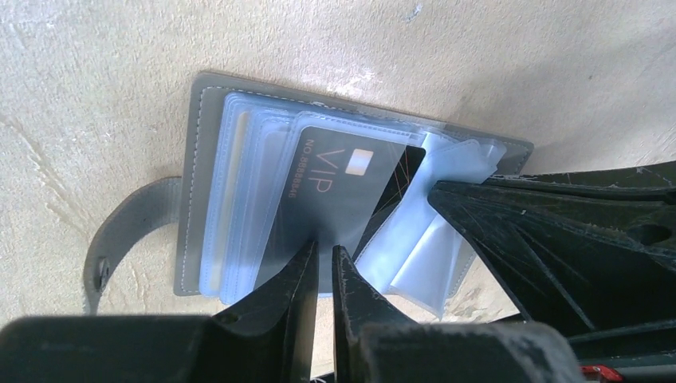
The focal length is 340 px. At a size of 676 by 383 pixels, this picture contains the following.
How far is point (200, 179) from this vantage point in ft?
0.42

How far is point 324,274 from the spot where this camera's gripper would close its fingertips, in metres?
0.02

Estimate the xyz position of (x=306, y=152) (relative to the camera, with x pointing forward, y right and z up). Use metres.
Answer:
(0.129, -0.014, 0.016)

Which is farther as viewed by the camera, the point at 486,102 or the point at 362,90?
the point at 486,102

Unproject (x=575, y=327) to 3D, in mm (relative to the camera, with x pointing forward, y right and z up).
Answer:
(126, 86, -49)

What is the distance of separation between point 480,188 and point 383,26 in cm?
7.5

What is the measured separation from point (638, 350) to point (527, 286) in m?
0.04

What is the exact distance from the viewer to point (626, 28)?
0.15m

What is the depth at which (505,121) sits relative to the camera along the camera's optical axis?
160 millimetres

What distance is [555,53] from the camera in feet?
0.48

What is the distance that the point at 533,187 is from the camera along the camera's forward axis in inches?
5.25

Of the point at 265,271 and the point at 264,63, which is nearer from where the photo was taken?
the point at 264,63

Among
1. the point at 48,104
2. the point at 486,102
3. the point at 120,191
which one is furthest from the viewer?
the point at 486,102

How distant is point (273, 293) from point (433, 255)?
11.7 cm

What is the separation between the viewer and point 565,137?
180 mm

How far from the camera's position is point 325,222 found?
0.15 metres

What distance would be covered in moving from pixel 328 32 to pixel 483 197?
87 mm

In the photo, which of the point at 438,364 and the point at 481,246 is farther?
the point at 481,246

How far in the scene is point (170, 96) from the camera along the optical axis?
0.362 ft

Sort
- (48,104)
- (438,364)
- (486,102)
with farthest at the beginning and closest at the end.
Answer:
(486,102), (48,104), (438,364)

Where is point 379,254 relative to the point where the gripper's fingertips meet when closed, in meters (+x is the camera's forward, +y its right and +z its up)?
(0.027, 0.026, -0.006)

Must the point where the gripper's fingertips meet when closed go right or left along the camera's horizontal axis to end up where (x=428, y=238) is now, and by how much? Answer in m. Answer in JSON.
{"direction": "right", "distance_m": 0.053}

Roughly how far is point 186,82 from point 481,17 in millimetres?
108

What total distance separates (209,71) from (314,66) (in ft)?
0.11

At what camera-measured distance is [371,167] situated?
5.56 inches

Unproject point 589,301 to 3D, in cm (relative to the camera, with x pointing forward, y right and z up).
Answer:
(12.0, 8.7, -3.8)

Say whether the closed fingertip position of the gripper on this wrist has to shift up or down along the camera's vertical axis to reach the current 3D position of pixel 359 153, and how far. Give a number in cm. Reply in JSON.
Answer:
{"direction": "up", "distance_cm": 4.1}
